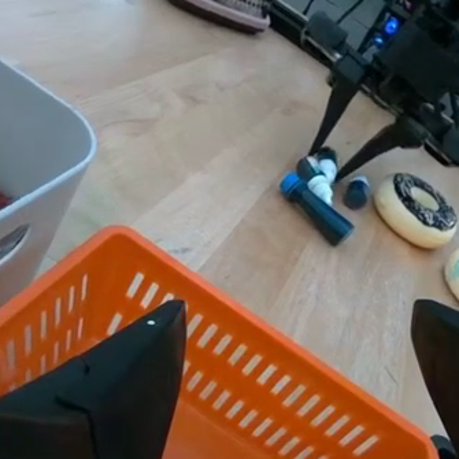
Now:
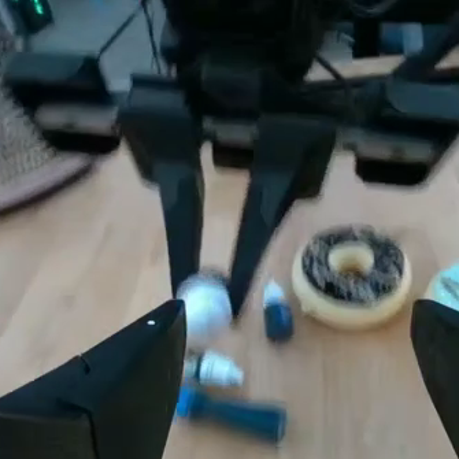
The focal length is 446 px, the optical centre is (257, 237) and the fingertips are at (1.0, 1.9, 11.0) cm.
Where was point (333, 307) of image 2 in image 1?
[402, 210]
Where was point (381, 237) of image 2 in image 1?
[448, 204]
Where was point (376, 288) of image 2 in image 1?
[435, 219]
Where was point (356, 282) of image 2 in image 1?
[425, 209]
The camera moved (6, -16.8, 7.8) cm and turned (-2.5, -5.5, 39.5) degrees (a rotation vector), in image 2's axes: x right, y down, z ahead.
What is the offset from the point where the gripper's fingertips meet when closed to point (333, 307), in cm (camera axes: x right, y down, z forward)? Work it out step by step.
Same point in image 1: (402, 210)
Lens distortion: small
Corrected for the turn = (402, 210) rotated by (2.5, 5.5, -39.5) degrees = (389, 86)
Disparity in y = 86 − 307 = -221 px
Pixels from centre = 86 − 237 = -151 px
Depth = (focal length × move down − pixels from centre × move ahead) / disparity = (446 × (-16.8) − (-151) × 7.8) / (-221) = (-7492.8 − (-1177.8)) / (-221) = -6315 / (-221) = 28.6 cm
Right of the camera = (x − centre x) × depth / focal length = (333 − 257) × 28.6 / 446 = 4.9 cm
Down from the camera = (y − centre y) × depth / focal length = (307 − 237) × 28.6 / 446 = 4.5 cm
Offset = (right, down, depth) − fingertips = (4.9, 4.5, 28.6) − (1.0, 1.9, 11.0) = (3.9, 2.6, 17.6) cm
If I closed now, would that point be between the fingertips? no
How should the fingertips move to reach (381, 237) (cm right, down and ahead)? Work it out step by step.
Same point in image 1: (448, 204)
Lens distortion: small
Corrected for the turn = (448, 204) rotated by (2.5, 5.5, -39.5) degrees = (424, 49)
Disparity in y = 49 − 237 = -188 px
Pixels from centre = 49 − 237 = -188 px
Depth = (focal length × move down − pixels from centre × move ahead) / disparity = (446 × (-16.8) − (-188) × 7.8) / (-188) = (-7492.8 − (-1466.4)) / (-188) = -6026.4 / (-188) = 32.1 cm
Right of the camera = (x − centre x) × depth / focal length = (381 − 257) × 32.1 / 446 = 8.9 cm
Down from the camera = (y − centre y) × depth / focal length = (237 − 237) × 32.1 / 446 = 0.0 cm
Offset = (right, down, depth) − fingertips = (8.9, 0.0, 32.1) − (1.0, 1.9, 11.0) = (7.9, -1.9, 21.1) cm
If I closed now, would that point be between the fingertips? no
